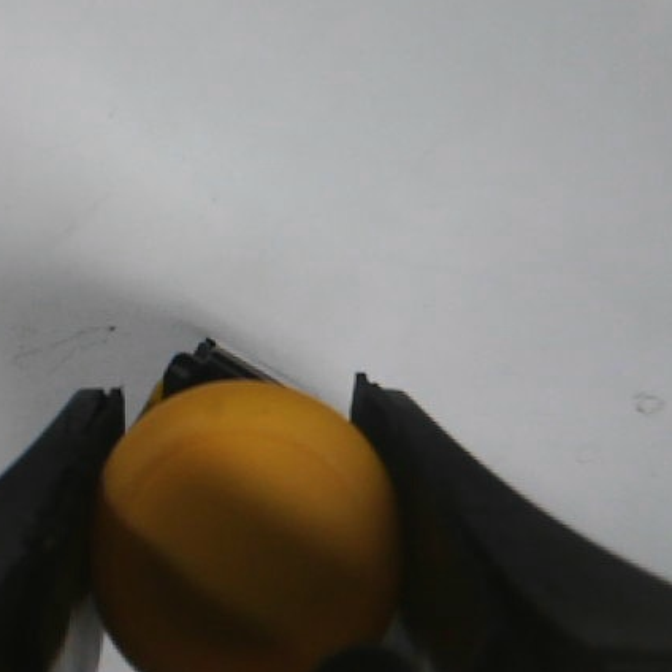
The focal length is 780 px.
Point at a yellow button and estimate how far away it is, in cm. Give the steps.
Position in the image: (249, 528)
Opposite edges: (97, 510), (395, 510)
Size in pixels = 395 - 97 = 298 px
Physical size ≈ 3.8 cm
Depth = focal length * physical size / size in pixels = 780 * 3.8 / 298 = 9.9 cm
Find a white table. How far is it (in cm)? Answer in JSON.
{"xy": [281, 157], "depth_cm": 20.0}
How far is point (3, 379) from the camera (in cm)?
18.5
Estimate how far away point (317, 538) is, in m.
0.096
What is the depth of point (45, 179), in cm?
18.7
